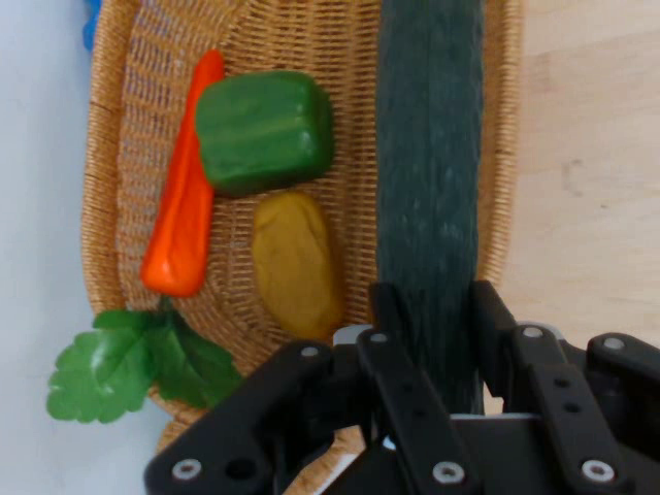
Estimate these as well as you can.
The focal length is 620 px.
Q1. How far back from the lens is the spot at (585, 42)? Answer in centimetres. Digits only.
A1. 36.9

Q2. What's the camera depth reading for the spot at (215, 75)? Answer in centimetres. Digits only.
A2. 42.0

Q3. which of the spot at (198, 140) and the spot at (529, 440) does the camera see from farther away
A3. spot at (198, 140)

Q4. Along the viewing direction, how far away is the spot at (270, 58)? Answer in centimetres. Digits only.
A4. 43.2

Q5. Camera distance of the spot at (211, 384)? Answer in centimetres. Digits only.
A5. 40.0

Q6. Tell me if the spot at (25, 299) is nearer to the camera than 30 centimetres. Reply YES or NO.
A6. NO

